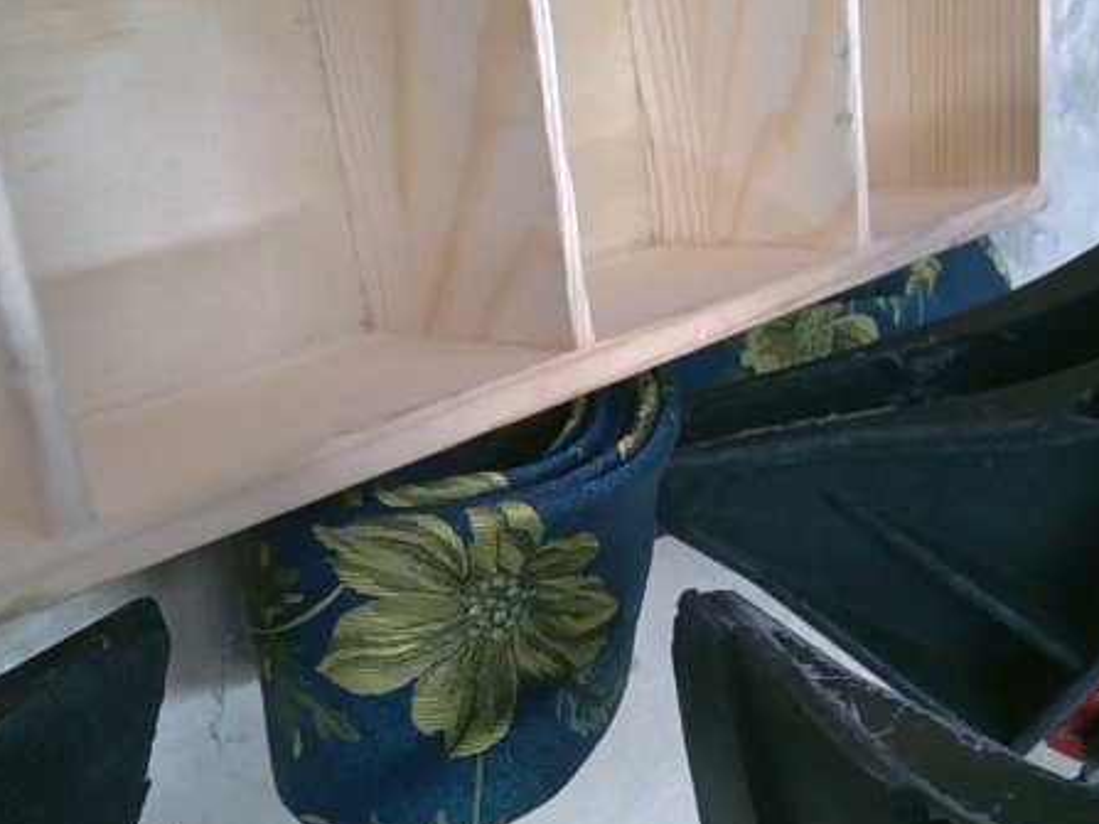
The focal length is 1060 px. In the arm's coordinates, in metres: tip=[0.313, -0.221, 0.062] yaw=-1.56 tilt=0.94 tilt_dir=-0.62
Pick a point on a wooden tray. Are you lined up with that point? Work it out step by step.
Wooden tray: at (52, 188)
Spot straight below the gripper: (437, 617)
Offset right in the picture ≈ -0.035 m
Offset up in the picture ≈ 0.060 m
Picture right, in the arm's axes = (cos(yaw), sin(yaw)) = (cos(-1.56), sin(-1.56)) = (0.011, -1.000)
Picture up, in the arm's axes = (-sin(yaw), cos(yaw)) = (1.000, 0.011)
Move = offset right × picture right + offset up × picture up = -0.035 × (0.011, -1.000) + 0.060 × (1.000, 0.011) = (0.060, 0.036) m
Goal = tip + move = (0.313, -0.221) + (0.060, 0.036) = (0.373, -0.185) m
Distance to move = √(0.060² + 0.036²) = 0.070 m
Lined up (within 0.02 m)? 0.070 ≥ 0.02, so no
